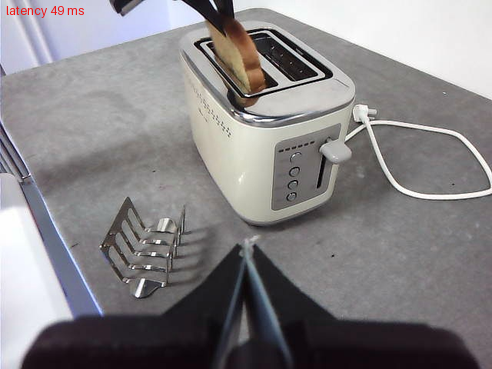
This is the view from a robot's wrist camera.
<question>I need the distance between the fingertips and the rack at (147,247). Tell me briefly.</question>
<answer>Something like 34.4 cm.</answer>
